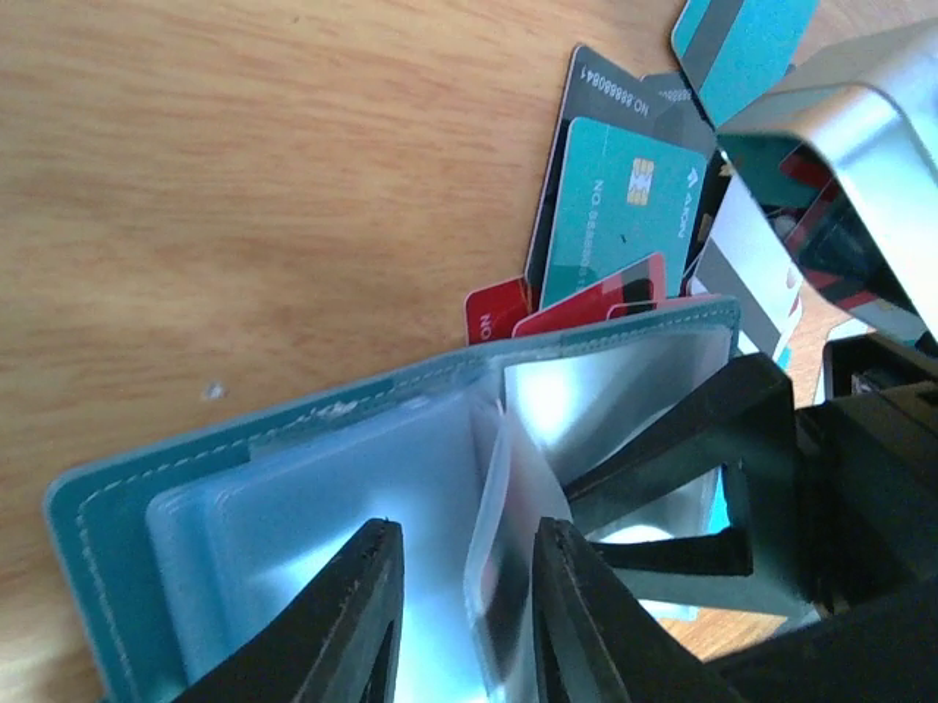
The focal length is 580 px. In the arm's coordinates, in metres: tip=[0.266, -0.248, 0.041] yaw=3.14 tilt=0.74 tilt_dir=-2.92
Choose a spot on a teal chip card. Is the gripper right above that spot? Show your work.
Teal chip card: at (630, 186)
Going straight down, the gripper lands at: (400, 500)
Error right in the image: about 0.073 m
Error up in the image: about 0.057 m
Image right, in the arm's axes = (cos(yaw), sin(yaw)) = (cos(3.14), sin(3.14)) = (-1.000, 0.002)
Image up, in the arm's axes = (-sin(yaw), cos(yaw)) = (-0.002, -1.000)
Move = error right * image right + error up * image up = 0.073 * (-1.000, 0.002) + 0.057 * (-0.002, -1.000) = (-0.073, -0.057) m
New position = tip + move = (0.266, -0.248) + (-0.073, -0.057) = (0.193, -0.305) m
Length of the move = sqrt((-0.073)^2 + (-0.057)^2) = 0.093 m
Lined up (within 0.02 m)? 0.093 >= 0.02, so no
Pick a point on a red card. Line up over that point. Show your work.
Red card: at (500, 306)
Going straight down, the gripper lands at: (400, 500)
Error right in the image: about 0.035 m
Error up in the image: about 0.031 m
Image right, in the arm's axes = (cos(yaw), sin(yaw)) = (cos(3.14), sin(3.14)) = (-1.000, 0.002)
Image up, in the arm's axes = (-sin(yaw), cos(yaw)) = (-0.002, -1.000)
Move = error right * image right + error up * image up = 0.035 * (-1.000, 0.002) + 0.031 * (-0.002, -1.000) = (-0.035, -0.031) m
New position = tip + move = (0.266, -0.248) + (-0.035, -0.031) = (0.231, -0.279) m
Length of the move = sqrt((-0.035)^2 + (-0.031)^2) = 0.047 m
Lined up already (within 0.02 m)? 0.047 >= 0.02, so no
